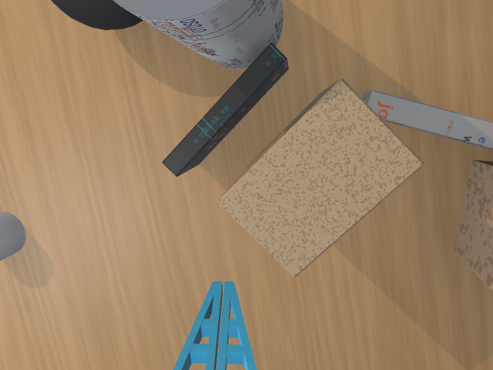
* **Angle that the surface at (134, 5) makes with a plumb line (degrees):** 45°
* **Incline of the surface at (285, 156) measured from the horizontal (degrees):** 0°
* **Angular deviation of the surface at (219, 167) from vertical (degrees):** 90°
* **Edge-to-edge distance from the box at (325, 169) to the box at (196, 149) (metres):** 0.022 m
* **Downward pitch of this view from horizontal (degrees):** 77°
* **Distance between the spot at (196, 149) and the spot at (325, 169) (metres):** 0.080 m
